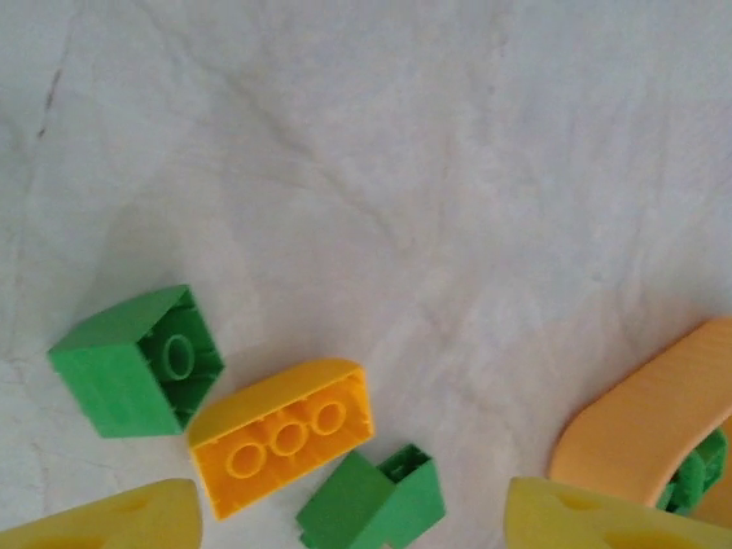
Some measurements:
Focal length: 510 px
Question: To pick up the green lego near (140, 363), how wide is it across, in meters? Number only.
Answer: 0.041

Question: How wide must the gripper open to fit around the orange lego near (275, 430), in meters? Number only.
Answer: 0.036

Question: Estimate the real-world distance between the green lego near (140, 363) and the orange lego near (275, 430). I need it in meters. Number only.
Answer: 0.057

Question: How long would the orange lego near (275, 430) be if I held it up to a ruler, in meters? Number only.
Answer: 0.063

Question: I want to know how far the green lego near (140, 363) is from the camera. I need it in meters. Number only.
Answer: 0.126

